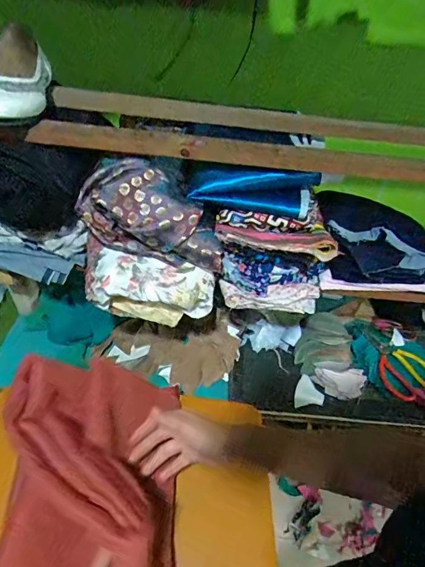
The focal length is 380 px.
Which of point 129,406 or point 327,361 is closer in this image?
point 129,406

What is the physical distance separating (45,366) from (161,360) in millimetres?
356

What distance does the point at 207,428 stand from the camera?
1.527ft

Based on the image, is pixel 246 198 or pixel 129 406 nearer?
pixel 129 406

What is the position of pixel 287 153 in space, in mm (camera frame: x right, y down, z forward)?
(110, -189, 555)

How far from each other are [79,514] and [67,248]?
44.4 centimetres

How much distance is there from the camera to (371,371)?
837mm

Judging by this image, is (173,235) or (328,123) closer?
(173,235)

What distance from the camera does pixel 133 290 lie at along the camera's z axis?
59.0 centimetres

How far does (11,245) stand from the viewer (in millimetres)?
666

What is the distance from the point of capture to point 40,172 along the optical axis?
58.0 centimetres

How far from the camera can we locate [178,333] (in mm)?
881

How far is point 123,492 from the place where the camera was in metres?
0.371

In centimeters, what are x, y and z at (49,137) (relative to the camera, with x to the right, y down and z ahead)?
(-23.7, -21.2, 55.2)

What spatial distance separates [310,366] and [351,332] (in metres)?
0.149

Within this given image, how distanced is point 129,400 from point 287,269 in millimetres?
333

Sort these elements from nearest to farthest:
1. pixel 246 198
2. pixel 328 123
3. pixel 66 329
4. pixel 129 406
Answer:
pixel 129 406 → pixel 246 198 → pixel 328 123 → pixel 66 329

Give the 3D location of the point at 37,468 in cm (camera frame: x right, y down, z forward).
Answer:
(-18.3, 19.4, 39.9)

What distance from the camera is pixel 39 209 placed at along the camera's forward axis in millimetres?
616

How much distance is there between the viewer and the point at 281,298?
668 mm

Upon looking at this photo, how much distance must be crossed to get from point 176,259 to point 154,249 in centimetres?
3.9

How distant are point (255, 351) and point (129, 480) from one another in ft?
1.717

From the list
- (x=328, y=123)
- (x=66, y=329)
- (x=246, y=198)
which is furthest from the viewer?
(x=66, y=329)
